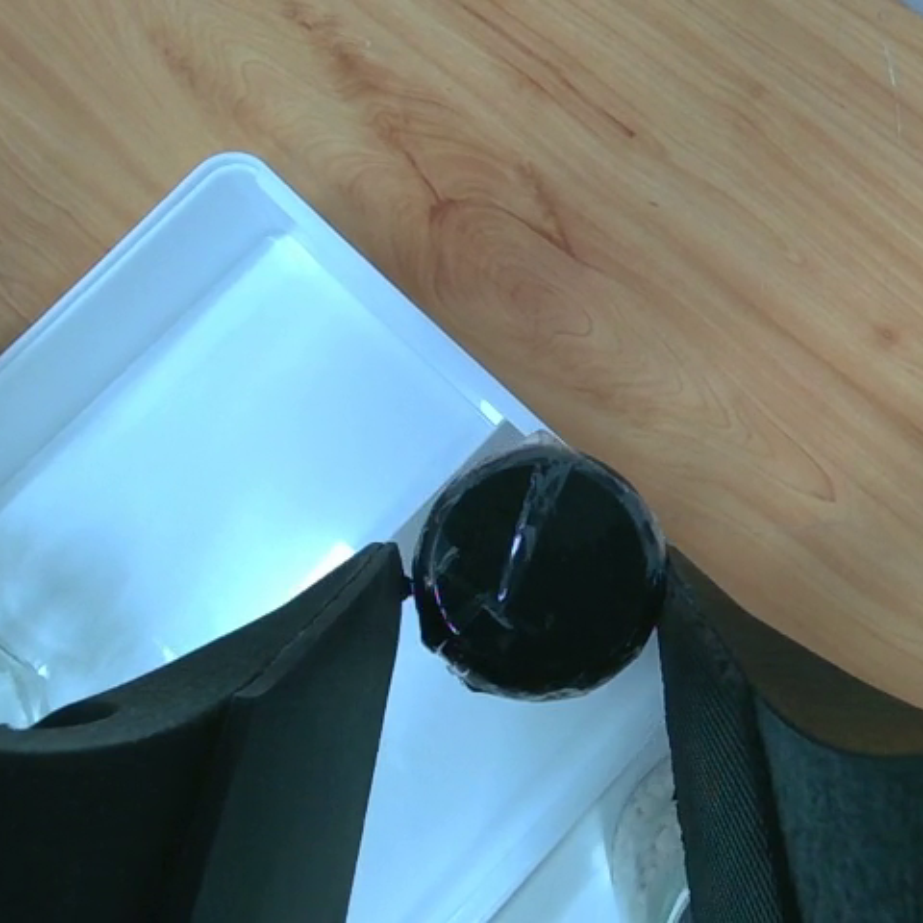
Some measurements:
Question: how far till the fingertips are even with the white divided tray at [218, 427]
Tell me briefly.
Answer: 8.3 cm.

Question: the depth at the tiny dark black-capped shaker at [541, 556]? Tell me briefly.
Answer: Depth: 13.2 cm.

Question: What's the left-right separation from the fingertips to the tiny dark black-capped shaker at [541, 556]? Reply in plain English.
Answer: Roughly 0.4 cm right for the tiny dark black-capped shaker at [541, 556].

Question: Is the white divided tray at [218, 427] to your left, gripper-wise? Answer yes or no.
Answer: yes

